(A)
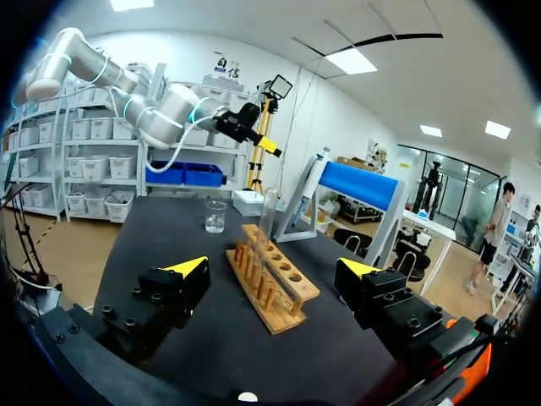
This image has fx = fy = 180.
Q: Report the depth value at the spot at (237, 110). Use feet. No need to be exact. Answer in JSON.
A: {"estimate_ft": 6}
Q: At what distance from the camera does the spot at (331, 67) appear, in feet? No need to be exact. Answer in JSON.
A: {"estimate_ft": 7}
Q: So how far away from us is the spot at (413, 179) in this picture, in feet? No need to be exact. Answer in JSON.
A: {"estimate_ft": 14}
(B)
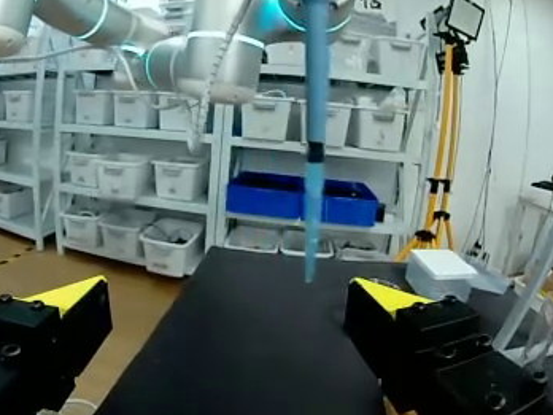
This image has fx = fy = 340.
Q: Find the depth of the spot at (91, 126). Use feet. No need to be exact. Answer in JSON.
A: {"estimate_ft": 6}
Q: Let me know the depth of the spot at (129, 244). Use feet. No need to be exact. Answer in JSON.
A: {"estimate_ft": 6}
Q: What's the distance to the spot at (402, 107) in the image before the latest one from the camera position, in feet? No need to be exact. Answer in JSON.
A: {"estimate_ft": 9}
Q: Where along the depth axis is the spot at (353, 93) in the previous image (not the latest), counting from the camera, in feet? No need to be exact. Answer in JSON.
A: {"estimate_ft": 10}
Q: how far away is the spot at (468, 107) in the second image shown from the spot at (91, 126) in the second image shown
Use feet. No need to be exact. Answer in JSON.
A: {"estimate_ft": 9}
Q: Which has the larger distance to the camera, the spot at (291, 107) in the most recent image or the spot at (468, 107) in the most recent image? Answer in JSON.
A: {"estimate": "spot at (468, 107) in the most recent image"}
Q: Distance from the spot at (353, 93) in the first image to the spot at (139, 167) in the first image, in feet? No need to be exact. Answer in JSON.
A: {"estimate_ft": 13}
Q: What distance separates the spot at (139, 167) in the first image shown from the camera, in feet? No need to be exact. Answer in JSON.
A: {"estimate_ft": 5}
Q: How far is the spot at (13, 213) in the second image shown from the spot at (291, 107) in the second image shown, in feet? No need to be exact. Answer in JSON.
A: {"estimate_ft": 8}
